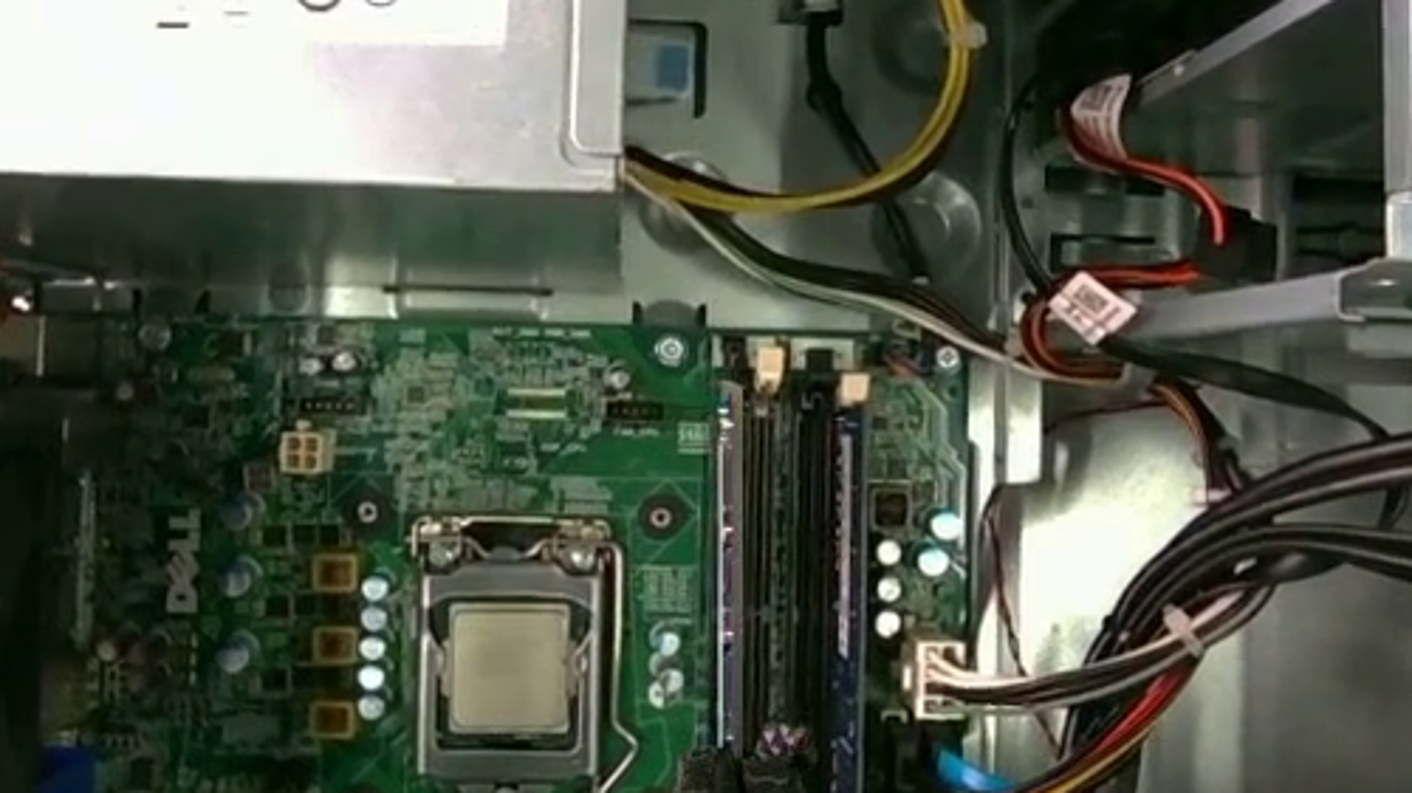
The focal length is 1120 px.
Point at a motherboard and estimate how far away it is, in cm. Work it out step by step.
Pixel: (427, 591)
Edges: (76, 655), (892, 675)
Size in the image = sqrt((892 - 76)^2 + (675 - 655)^2) = 816 px
Real size: about 20.6 cm
Distance = focal length * real size / size in the image = 1120 * 20.6 / 816 = 28.3 cm
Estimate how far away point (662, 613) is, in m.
0.290
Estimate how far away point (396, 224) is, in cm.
18.6
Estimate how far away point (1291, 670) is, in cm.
31.6
